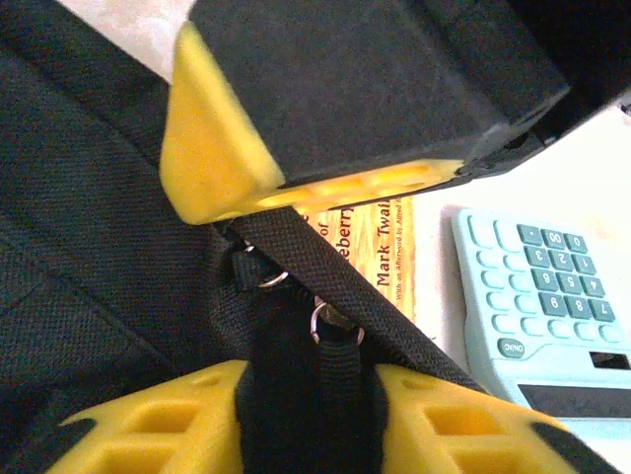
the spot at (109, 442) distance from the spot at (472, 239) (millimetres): 237
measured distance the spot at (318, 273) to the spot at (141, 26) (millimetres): 238
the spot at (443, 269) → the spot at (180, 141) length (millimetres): 213
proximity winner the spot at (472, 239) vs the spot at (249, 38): spot at (249, 38)
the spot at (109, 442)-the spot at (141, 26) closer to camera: spot at (109, 442)
